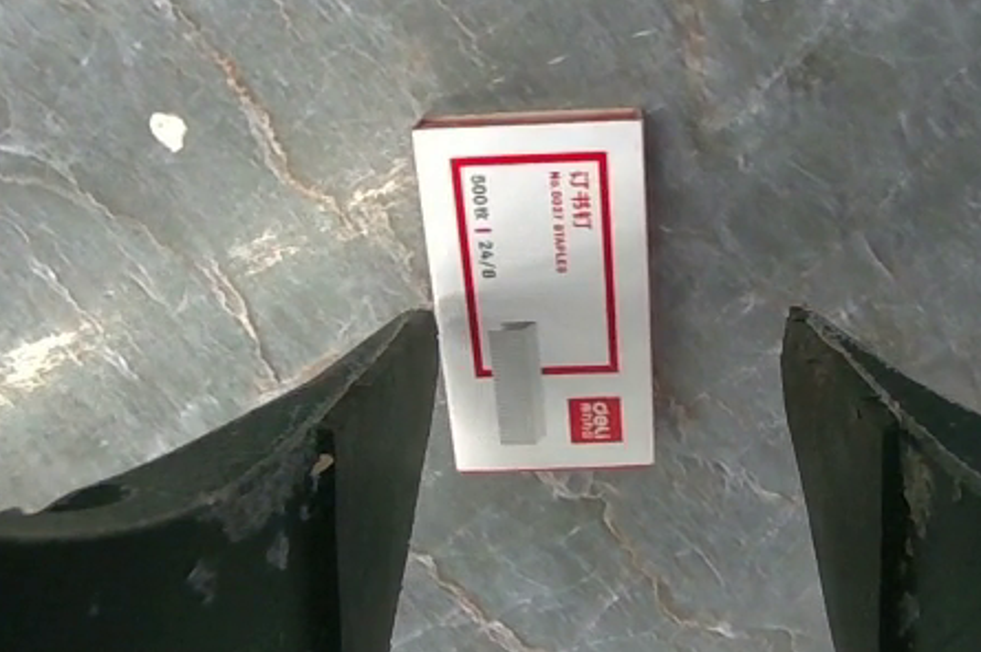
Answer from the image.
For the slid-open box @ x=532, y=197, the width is 3.8cm.
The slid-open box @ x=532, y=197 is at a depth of 14.9cm.
